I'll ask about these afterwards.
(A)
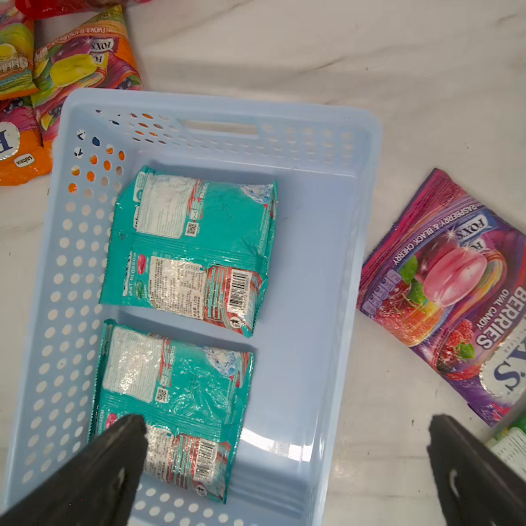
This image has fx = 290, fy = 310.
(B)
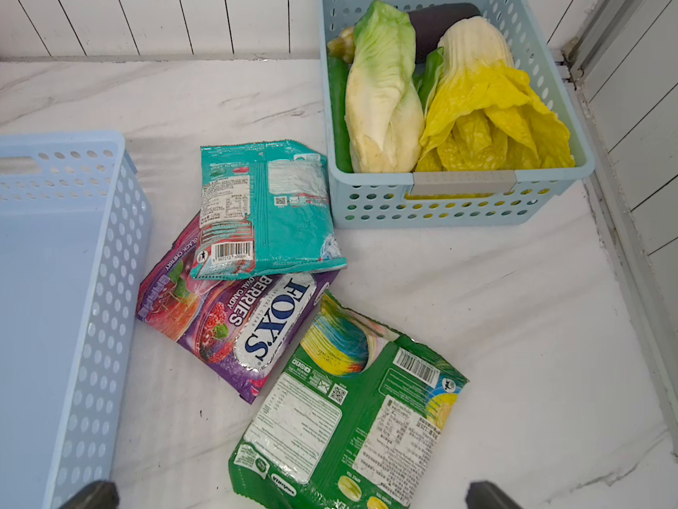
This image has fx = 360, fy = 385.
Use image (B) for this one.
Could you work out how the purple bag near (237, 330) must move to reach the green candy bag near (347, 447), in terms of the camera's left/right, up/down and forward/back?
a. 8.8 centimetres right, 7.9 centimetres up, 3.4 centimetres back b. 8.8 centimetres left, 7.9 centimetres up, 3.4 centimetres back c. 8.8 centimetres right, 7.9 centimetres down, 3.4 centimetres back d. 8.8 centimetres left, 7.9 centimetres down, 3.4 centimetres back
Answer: c.
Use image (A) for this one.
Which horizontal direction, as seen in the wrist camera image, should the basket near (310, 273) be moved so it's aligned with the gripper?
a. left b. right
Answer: a.
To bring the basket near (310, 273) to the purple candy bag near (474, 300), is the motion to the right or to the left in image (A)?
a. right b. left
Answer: a.
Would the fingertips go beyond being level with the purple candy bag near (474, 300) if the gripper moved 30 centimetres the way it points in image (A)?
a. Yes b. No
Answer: a.
